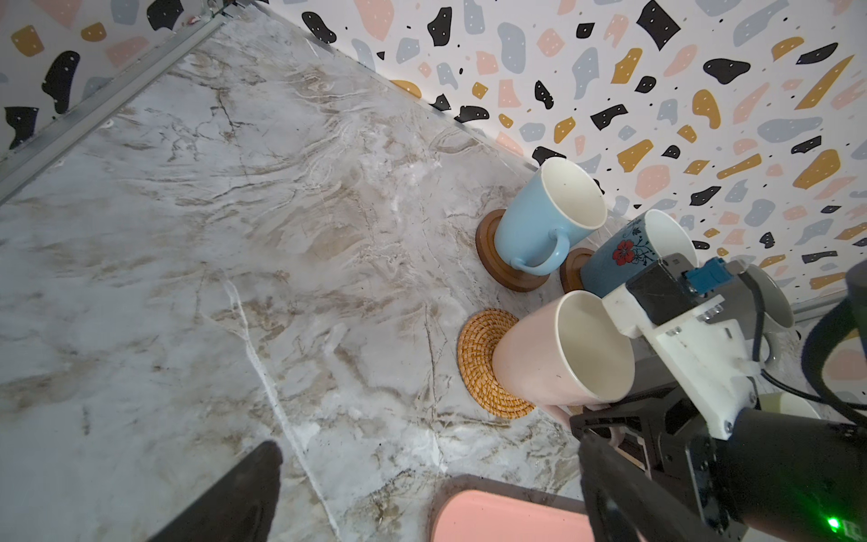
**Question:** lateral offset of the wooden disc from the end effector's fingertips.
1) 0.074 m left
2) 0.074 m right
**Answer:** 2)

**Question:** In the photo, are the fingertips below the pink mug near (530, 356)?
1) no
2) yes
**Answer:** 2)

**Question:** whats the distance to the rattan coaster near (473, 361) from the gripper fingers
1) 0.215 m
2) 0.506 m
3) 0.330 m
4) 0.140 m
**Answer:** 1)

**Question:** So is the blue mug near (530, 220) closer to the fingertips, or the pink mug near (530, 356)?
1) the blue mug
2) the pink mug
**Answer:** 2)

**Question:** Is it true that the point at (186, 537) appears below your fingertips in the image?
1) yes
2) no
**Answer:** 1)

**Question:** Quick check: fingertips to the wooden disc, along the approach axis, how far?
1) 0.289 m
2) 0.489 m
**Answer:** 1)

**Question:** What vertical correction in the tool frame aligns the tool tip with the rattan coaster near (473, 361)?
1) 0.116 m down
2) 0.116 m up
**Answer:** 1)

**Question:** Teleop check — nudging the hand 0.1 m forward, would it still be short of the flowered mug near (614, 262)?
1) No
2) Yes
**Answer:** 2)

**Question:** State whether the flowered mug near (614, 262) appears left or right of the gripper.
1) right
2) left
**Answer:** 1)

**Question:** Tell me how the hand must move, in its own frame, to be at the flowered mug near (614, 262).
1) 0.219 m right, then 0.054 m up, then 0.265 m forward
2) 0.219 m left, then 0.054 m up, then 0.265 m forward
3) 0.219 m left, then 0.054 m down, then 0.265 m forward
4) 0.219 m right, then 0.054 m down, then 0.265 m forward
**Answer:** 4)

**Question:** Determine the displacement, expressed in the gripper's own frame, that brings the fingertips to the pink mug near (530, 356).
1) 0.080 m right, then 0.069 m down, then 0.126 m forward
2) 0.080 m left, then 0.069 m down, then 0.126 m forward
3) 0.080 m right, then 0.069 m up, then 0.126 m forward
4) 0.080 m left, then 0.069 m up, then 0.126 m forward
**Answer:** 1)

